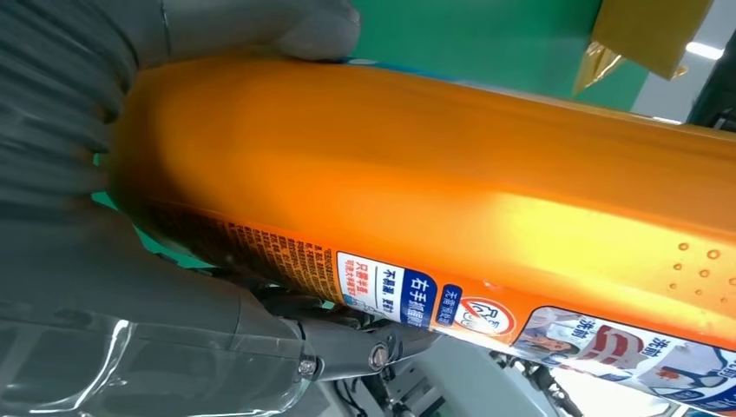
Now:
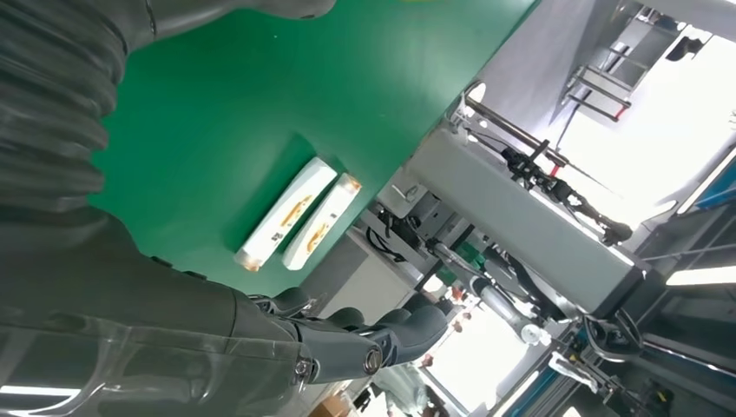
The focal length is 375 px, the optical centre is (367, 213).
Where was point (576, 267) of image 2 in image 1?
out of view
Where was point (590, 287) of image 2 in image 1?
out of view
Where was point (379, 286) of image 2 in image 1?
out of view
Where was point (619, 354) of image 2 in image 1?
out of view
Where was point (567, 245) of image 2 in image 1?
out of view
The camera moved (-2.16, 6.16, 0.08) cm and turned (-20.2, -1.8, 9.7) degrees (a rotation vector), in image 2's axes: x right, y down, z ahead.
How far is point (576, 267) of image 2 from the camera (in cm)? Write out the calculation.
Match in image 1: out of view, so can't triangulate
Estimated depth ≈ 131.3 cm
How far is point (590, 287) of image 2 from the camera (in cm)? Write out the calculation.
Match in image 1: out of view, so can't triangulate
Estimated depth ≈ 129.0 cm
